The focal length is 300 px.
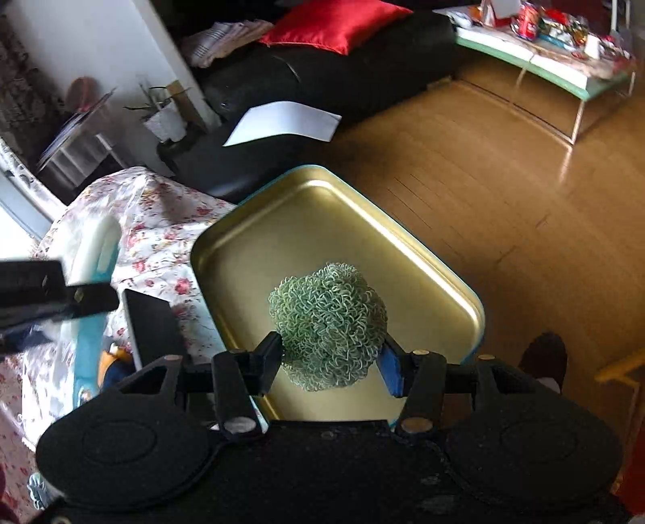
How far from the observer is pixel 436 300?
0.845 ft

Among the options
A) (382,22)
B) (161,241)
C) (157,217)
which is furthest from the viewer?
(382,22)

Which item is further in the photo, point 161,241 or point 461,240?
point 461,240

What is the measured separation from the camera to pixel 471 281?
0.622 metres

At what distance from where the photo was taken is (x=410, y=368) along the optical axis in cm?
10.2

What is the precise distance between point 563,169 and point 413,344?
0.879 m

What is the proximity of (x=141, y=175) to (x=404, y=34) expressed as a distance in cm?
92.7

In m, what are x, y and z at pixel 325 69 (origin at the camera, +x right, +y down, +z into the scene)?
(-0.010, -0.594, 0.768)

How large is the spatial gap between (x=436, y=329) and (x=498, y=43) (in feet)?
3.593

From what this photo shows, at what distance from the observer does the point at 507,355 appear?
51.9cm

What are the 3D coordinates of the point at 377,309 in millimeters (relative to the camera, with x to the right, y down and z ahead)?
(21, 19, 130)

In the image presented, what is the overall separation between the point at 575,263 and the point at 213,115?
113.5cm

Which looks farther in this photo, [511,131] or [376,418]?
[511,131]

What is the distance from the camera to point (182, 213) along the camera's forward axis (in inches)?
19.47

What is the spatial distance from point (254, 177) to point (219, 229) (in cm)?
26.2

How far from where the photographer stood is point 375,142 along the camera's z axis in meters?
0.940

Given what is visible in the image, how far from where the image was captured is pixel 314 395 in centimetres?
24.3

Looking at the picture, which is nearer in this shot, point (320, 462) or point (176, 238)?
point (320, 462)

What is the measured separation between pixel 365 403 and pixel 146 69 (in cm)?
118.0

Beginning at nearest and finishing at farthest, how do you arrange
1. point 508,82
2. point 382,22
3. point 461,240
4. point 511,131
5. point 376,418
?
point 376,418 < point 461,240 < point 382,22 < point 511,131 < point 508,82

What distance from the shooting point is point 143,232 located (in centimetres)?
40.4

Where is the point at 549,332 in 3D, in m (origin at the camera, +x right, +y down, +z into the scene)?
(0.477, 0.141, 0.509)

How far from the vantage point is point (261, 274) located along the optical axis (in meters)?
0.324
